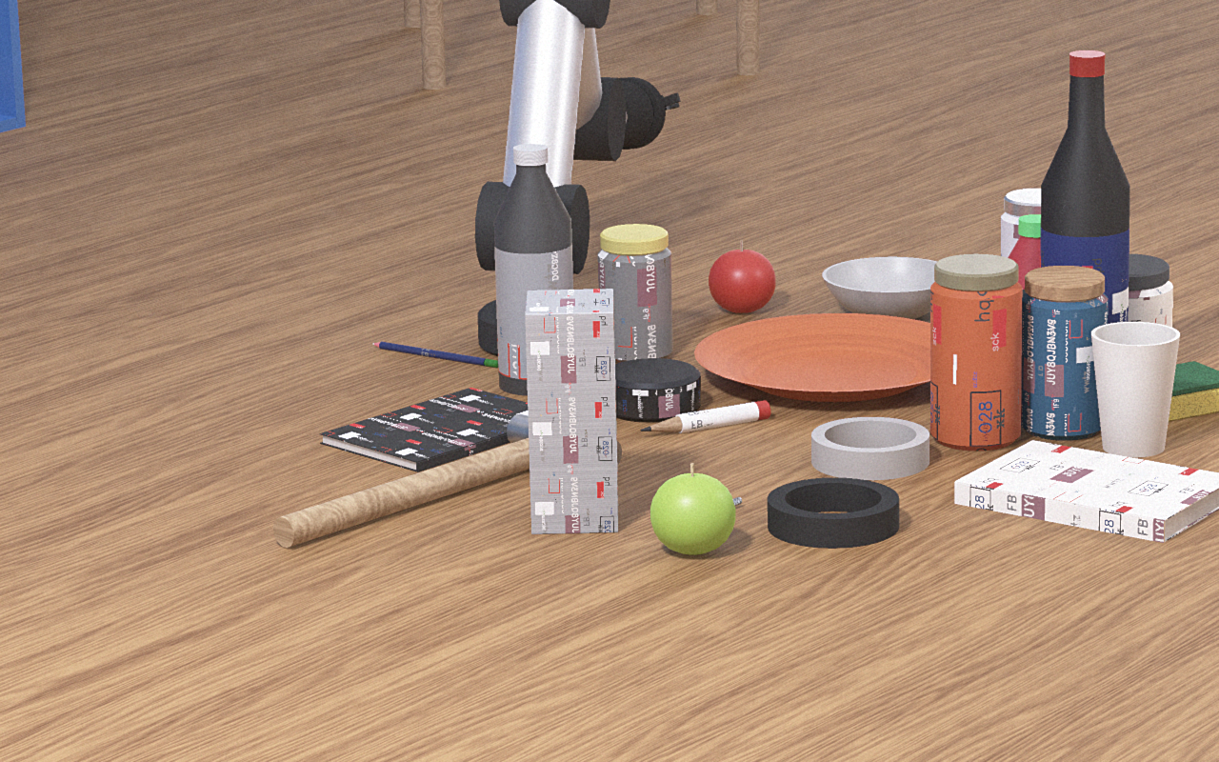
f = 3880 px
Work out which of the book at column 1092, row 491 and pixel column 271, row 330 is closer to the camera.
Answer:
book at column 1092, row 491
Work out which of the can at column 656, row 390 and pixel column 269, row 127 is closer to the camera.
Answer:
can at column 656, row 390
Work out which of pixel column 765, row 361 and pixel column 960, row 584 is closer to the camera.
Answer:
pixel column 960, row 584
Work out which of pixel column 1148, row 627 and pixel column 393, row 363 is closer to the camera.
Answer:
pixel column 1148, row 627
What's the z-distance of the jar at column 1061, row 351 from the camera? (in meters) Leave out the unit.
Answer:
3.22
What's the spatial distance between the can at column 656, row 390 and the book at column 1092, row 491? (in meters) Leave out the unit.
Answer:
0.43
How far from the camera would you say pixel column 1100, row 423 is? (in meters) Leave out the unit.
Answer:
3.22
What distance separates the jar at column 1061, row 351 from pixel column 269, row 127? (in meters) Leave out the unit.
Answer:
1.48
